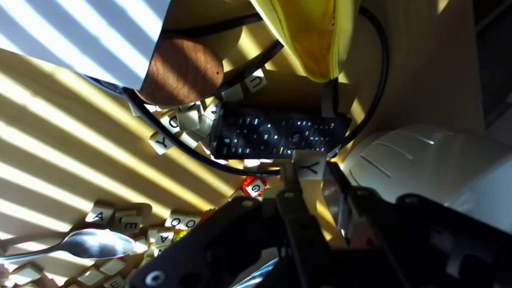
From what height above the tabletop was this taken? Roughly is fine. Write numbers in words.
two hundred forty-eight millimetres

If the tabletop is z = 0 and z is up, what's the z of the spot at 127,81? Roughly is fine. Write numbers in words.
twenty-eight millimetres

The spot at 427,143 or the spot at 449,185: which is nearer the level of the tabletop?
the spot at 427,143

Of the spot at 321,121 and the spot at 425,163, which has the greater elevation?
the spot at 425,163

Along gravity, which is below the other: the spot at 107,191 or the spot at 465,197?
the spot at 107,191

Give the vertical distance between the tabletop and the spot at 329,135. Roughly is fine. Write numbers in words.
twenty-nine millimetres

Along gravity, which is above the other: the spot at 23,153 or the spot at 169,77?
the spot at 169,77

